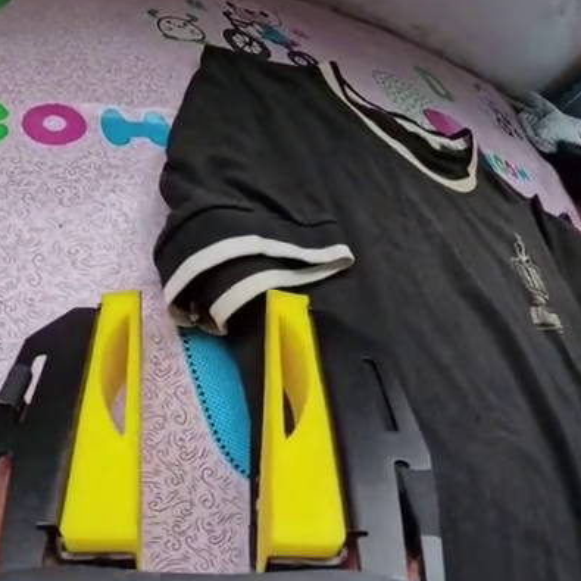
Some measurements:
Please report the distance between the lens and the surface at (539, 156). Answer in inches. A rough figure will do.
41

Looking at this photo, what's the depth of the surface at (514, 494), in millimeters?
326

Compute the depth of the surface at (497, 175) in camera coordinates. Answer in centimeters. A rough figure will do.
66

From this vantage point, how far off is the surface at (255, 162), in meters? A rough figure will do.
0.33

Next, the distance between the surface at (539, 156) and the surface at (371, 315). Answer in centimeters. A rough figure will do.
105

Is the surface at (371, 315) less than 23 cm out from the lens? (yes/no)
no

